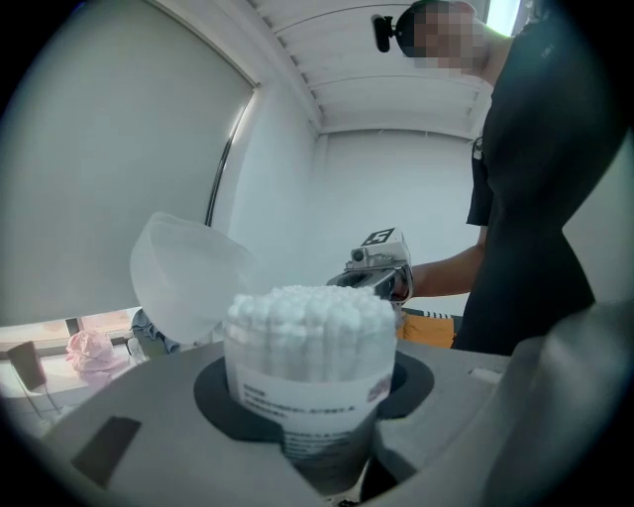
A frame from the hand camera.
How far from the camera would you say pixel (418, 244) is (feet)? Format: JSON
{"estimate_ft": 4.5}
does the camera sit more than 5.7 ft from pixel (197, 188)
Format: JSON
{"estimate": false}
I'd like the distance from the camera to pixel (299, 227). Report lengths in feet. Format: JSON
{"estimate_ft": 5.7}
distance pixel (197, 188) and pixel (299, 227)
Report lengths in feet. Format: JSON
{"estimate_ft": 3.6}
How far is pixel (381, 214) from pixel (265, 167) (feet)? Format: JSON
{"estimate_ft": 4.1}
Tell me if pixel (381, 214) is beyond 10 ft from the camera. Format: JSON
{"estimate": false}
